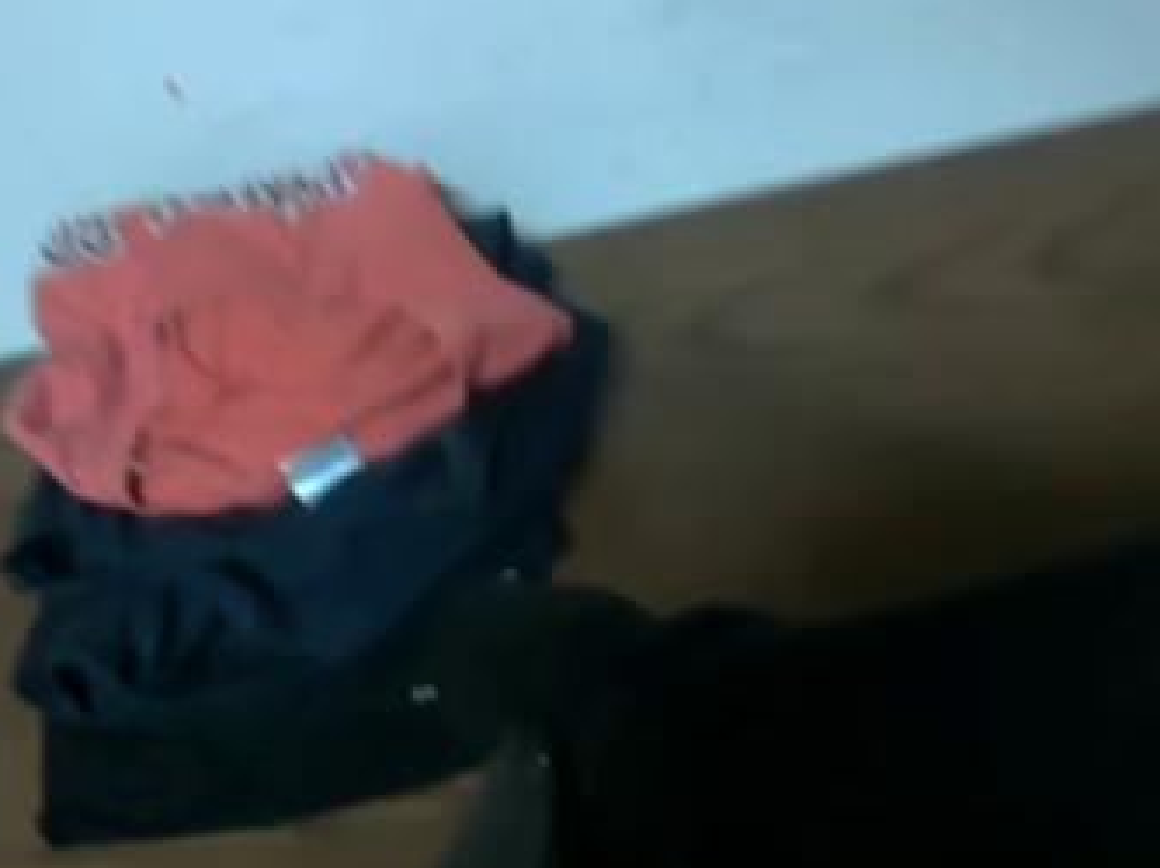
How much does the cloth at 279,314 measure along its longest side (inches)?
Approx. 9.3 in.
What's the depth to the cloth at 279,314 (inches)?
Approx. 21.2 in.
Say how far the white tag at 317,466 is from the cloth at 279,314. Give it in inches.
Approx. 3.2 in.
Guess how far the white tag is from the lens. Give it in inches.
Approx. 19.9 in.
